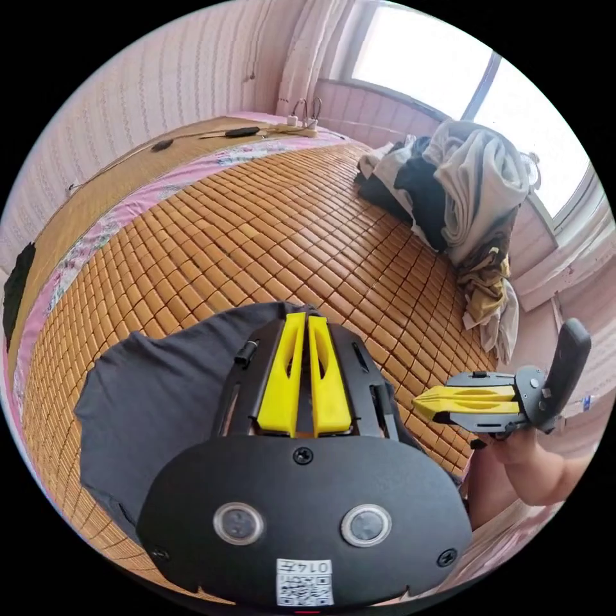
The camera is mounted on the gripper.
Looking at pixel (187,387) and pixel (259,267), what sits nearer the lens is pixel (187,387).
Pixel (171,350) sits 7.2 inches from the camera.
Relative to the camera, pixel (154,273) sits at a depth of 8.6 inches.
